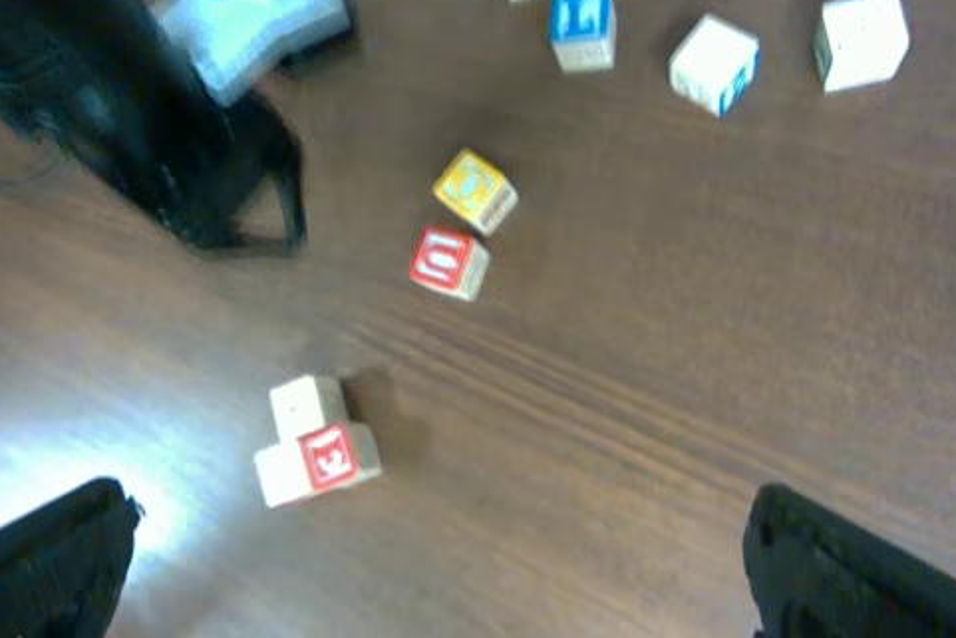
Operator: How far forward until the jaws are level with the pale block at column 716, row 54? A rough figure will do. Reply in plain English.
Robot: 267 millimeters forward.
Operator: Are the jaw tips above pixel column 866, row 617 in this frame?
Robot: Yes.
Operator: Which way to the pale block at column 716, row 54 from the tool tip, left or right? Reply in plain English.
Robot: Right, judging by the image.
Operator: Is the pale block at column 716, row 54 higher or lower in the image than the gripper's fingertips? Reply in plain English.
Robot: The pale block at column 716, row 54 is higher in the image.
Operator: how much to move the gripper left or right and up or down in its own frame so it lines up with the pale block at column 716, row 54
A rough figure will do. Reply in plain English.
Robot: Shift 139 millimeters right and 40 millimeters up.
